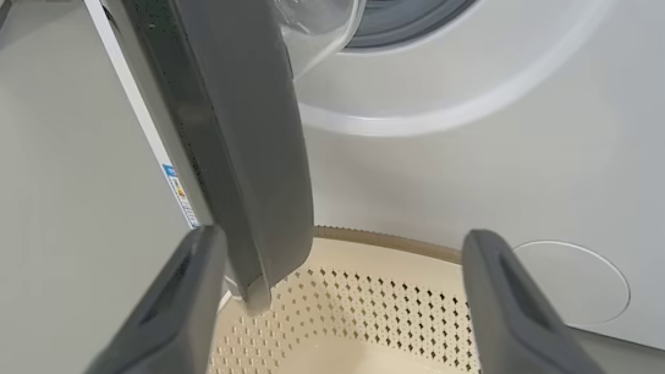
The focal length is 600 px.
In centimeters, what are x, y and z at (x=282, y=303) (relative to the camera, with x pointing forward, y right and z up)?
(57.3, -4.5, -11.1)

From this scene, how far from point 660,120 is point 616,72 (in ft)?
0.141

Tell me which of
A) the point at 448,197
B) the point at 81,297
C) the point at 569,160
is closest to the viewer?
the point at 569,160

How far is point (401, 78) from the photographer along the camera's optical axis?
0.479 meters

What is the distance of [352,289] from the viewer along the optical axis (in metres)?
0.566

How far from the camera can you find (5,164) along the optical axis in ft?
3.475

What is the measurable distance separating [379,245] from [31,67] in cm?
123.5

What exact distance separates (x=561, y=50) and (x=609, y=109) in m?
0.050

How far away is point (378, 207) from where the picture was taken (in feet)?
1.850

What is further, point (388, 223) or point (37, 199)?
point (37, 199)

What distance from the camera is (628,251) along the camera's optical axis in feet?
1.508

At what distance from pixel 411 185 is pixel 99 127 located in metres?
0.761

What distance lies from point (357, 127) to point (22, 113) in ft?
3.187

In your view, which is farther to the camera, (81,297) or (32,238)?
(32,238)

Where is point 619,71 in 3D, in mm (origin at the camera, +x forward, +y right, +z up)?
(375, 182, 72)

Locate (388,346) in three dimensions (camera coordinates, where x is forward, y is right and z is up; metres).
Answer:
(0.579, 0.054, -0.152)

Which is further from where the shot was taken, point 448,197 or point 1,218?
point 1,218

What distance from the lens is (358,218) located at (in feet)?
1.935

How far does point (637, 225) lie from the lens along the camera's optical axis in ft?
1.446

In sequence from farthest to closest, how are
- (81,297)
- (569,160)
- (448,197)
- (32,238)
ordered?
(32,238) → (81,297) → (448,197) → (569,160)

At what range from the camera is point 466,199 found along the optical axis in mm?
505

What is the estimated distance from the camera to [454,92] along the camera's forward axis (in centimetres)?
46.1

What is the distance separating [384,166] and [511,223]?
0.116 metres
